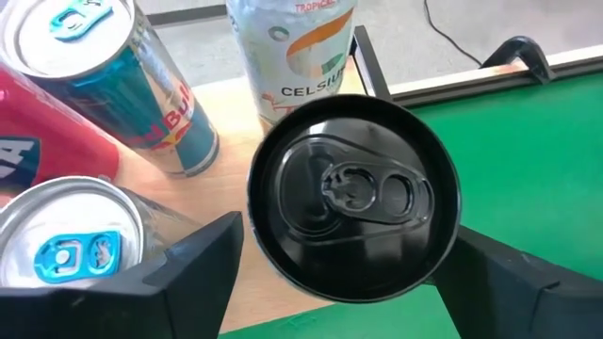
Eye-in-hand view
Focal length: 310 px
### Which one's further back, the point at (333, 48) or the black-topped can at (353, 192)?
The point at (333, 48)

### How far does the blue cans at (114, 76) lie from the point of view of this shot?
0.121 meters

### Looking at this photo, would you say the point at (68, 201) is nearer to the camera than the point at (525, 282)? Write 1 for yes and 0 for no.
0

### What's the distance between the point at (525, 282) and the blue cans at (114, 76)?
0.148 meters

